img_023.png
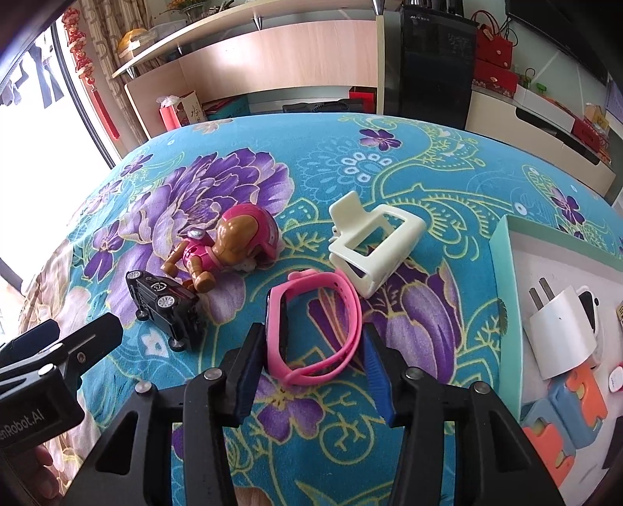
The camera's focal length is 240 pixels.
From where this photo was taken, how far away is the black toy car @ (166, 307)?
108 mm
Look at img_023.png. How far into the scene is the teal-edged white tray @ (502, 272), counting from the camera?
115 mm
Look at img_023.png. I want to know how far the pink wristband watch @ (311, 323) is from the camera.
130 mm
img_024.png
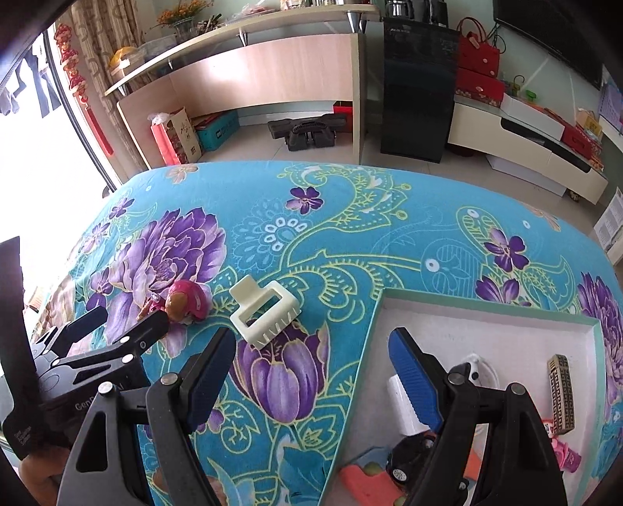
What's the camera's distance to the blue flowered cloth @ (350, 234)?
238 mm
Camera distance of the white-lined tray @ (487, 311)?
161 mm
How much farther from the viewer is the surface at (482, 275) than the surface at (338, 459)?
74 mm
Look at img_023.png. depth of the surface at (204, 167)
233 mm
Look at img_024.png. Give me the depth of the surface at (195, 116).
1257 mm
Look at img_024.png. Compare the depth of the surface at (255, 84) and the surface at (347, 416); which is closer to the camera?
the surface at (347, 416)
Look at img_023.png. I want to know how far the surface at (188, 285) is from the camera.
142 mm
